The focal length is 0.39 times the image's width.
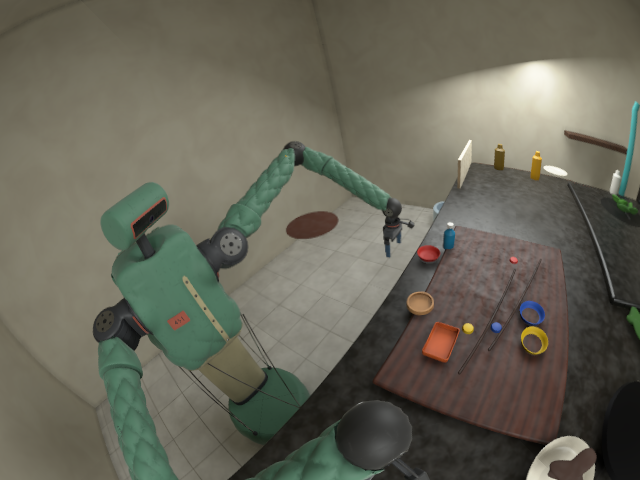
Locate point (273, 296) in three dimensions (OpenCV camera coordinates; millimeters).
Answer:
(-450, 547, 2351)

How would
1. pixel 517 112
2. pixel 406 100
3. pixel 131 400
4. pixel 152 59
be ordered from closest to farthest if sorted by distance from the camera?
1. pixel 131 400
2. pixel 152 59
3. pixel 517 112
4. pixel 406 100

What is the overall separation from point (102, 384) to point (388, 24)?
4776 millimetres

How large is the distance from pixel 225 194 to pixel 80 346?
1987 millimetres

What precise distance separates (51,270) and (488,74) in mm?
4245

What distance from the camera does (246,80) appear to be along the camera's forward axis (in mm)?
2057

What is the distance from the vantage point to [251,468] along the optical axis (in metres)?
0.477

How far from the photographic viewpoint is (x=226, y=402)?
145.6cm

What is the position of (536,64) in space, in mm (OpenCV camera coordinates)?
(2113, -1713, 1333)

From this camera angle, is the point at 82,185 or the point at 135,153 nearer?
the point at 82,185

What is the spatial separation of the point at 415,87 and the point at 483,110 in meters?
0.818

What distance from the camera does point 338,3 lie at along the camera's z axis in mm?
2143

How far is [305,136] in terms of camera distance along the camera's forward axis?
2.862 m

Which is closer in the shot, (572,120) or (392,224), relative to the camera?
(392,224)

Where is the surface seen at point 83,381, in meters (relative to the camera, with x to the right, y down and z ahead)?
(-2.130, 1.275, 1.255)

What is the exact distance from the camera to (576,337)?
50.8 cm

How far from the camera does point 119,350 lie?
0.465 m

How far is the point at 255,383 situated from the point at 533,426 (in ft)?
4.527

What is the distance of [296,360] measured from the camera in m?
1.705

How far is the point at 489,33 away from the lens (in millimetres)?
1462

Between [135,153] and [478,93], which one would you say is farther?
[478,93]

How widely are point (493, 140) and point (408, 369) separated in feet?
8.670

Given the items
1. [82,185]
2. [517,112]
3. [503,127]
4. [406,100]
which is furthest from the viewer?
[406,100]
